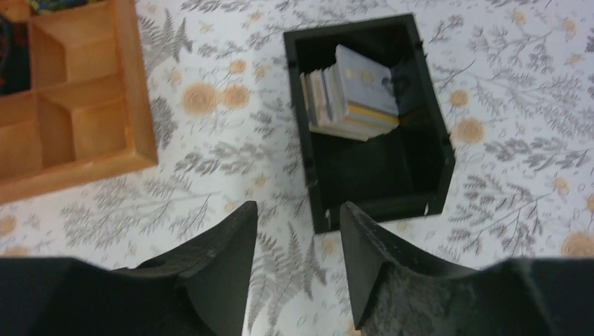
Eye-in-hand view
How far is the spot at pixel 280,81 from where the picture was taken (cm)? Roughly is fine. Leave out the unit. 34
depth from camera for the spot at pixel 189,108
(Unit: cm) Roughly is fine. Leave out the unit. 34
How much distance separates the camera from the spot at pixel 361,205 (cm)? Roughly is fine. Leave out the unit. 27
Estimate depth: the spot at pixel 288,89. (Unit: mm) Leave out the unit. 340
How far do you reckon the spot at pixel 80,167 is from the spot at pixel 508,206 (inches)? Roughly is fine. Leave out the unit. 17
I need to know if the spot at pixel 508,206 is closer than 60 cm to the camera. Yes.
